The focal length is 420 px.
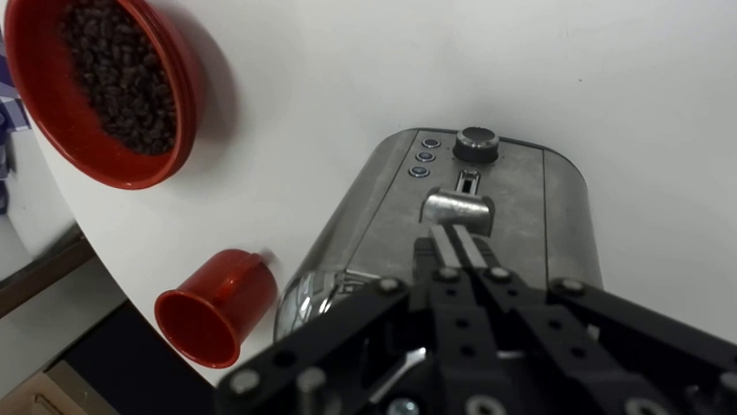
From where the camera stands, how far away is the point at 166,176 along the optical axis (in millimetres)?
347

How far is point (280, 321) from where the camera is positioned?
20.0 cm

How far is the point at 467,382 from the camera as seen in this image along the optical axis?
0.08 meters

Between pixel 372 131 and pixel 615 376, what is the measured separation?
28.2cm

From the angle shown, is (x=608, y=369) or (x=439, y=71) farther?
(x=439, y=71)

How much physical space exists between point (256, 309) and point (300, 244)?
0.256 feet

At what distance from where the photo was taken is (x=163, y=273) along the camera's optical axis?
1.685ft

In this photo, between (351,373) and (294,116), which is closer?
(351,373)

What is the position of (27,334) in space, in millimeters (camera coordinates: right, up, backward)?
(-833, -308, -1035)

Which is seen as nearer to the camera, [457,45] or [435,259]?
[435,259]

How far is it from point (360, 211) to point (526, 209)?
8.7 centimetres

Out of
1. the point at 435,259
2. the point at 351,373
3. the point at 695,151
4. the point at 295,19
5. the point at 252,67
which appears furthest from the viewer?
the point at 252,67

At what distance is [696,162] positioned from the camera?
277 mm

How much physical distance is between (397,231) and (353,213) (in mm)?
31

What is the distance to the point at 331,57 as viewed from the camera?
1.064 feet

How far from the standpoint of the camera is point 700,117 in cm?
26.5

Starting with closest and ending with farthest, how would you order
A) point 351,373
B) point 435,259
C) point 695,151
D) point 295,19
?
point 351,373, point 435,259, point 695,151, point 295,19

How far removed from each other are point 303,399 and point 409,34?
27.0 centimetres

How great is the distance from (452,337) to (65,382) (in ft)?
2.93

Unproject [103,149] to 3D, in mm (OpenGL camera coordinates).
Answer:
(-237, 53, -378)

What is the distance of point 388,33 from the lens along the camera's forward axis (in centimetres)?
30.3

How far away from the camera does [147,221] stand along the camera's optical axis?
18.87 inches

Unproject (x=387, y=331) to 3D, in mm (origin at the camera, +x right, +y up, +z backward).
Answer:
(5, -35, -120)
